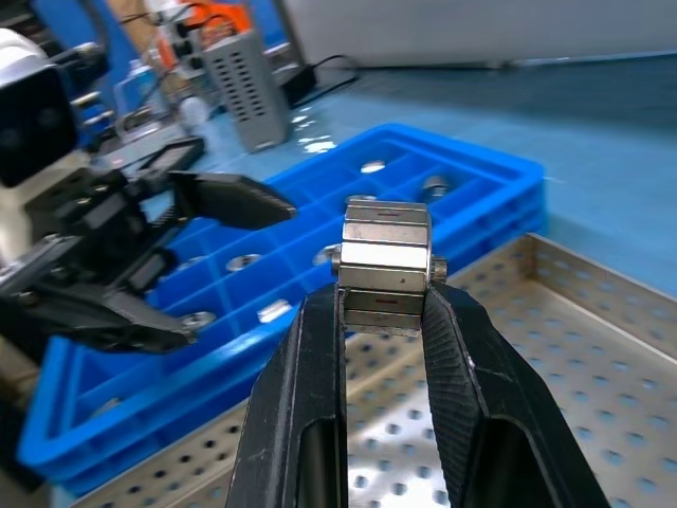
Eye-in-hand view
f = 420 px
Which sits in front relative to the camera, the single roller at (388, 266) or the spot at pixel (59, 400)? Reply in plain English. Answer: In the comparison between the single roller at (388, 266) and the spot at pixel (59, 400), the closer to the camera is the single roller at (388, 266).
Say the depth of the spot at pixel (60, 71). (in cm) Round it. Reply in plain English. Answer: In camera coordinates, the spot at pixel (60, 71) has a depth of 17 centimetres.
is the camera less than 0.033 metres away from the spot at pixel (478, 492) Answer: no
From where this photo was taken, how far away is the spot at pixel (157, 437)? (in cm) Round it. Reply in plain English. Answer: The depth of the spot at pixel (157, 437) is 23 centimetres.
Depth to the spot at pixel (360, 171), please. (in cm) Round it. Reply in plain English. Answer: The spot at pixel (360, 171) sits 43 centimetres from the camera.
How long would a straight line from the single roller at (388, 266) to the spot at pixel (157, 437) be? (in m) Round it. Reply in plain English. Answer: A string stretched from the single roller at (388, 266) to the spot at pixel (157, 437) would measure 0.20 metres.
